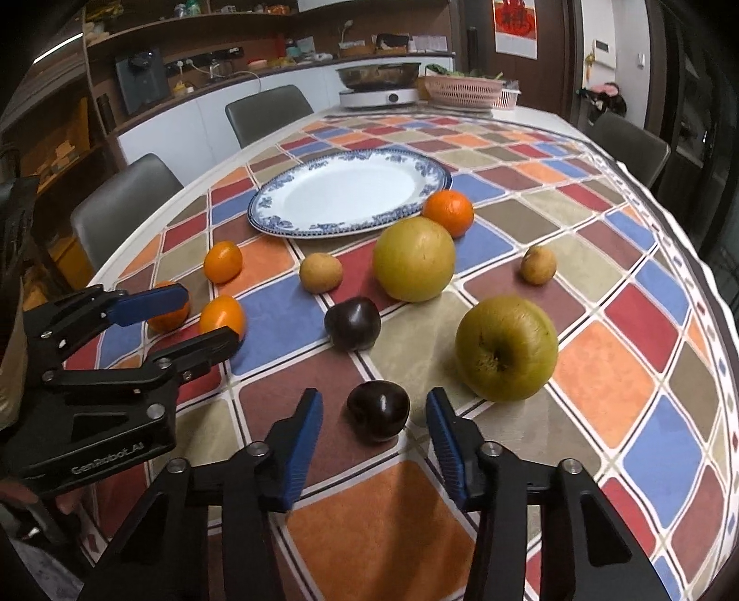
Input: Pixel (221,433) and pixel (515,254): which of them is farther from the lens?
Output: pixel (515,254)
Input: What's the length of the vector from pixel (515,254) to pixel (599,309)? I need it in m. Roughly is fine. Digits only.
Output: 0.08
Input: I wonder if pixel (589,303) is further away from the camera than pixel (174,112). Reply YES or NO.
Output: NO
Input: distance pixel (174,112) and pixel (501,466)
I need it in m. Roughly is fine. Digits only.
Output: 1.28
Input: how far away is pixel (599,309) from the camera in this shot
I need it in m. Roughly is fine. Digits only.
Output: 0.16
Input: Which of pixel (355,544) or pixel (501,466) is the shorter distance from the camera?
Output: pixel (501,466)
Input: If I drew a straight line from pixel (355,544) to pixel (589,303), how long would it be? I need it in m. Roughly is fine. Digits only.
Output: 0.20
